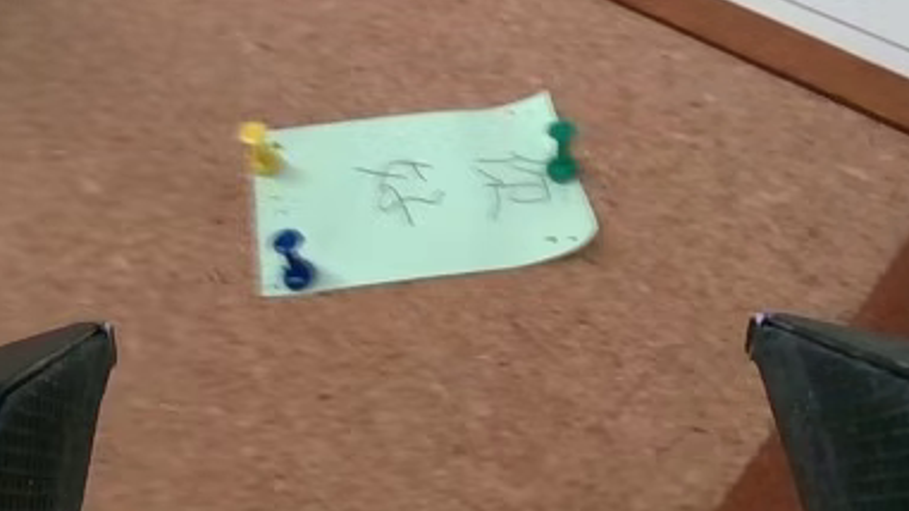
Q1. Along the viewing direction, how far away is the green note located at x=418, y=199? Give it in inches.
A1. 8.5

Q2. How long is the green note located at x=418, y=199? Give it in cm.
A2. 7.7

